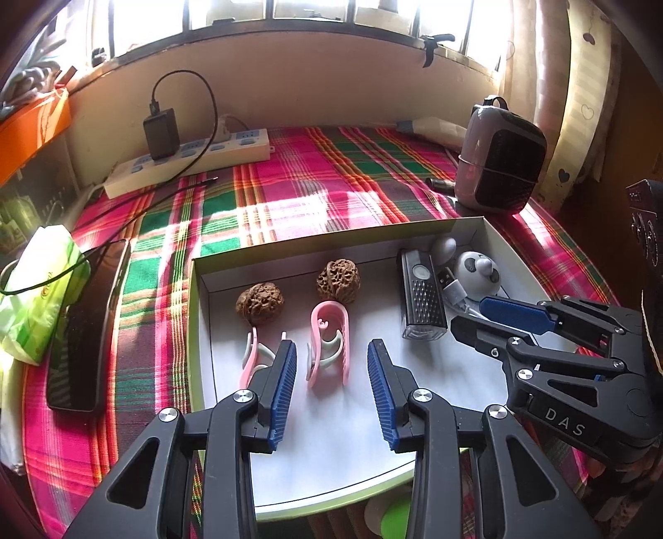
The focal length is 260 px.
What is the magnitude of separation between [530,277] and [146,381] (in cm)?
28.9

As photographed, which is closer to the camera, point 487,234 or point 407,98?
point 487,234

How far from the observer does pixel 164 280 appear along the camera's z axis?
17.2cm

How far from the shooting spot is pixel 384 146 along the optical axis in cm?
37.3

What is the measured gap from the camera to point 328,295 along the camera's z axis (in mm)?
152

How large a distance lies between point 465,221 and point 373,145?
0.251m

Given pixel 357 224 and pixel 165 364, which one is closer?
pixel 165 364

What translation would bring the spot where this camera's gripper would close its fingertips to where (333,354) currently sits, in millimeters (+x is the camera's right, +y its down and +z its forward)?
(2, 7, 11)

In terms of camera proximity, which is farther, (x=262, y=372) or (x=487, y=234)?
(x=487, y=234)

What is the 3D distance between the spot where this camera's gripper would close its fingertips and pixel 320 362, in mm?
10

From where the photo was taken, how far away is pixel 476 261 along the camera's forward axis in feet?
0.585

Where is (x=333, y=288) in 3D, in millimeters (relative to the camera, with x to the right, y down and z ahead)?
(1, 4, 150)

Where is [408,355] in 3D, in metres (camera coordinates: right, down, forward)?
(0.048, 0.046, 0.150)

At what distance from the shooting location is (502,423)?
0.057 m

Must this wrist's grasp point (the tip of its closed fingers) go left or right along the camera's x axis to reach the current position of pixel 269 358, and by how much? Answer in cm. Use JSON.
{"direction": "left", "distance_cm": 3.4}

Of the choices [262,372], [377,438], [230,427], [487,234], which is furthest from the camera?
[487,234]

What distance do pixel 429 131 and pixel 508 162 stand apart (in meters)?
0.232

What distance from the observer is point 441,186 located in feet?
0.942

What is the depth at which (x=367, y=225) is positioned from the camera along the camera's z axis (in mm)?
229

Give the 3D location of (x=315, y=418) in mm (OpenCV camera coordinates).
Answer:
(-9, 73, 123)

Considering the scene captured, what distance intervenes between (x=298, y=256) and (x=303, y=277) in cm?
1.8

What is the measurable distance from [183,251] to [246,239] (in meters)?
0.059

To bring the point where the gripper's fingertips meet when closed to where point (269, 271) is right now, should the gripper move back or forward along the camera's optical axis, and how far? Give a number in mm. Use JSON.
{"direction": "forward", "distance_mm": 39}

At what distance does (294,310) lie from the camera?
165mm

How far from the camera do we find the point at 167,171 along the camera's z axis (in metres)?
0.264

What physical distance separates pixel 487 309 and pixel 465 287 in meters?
0.028

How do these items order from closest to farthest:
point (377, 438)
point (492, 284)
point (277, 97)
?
1. point (377, 438)
2. point (492, 284)
3. point (277, 97)
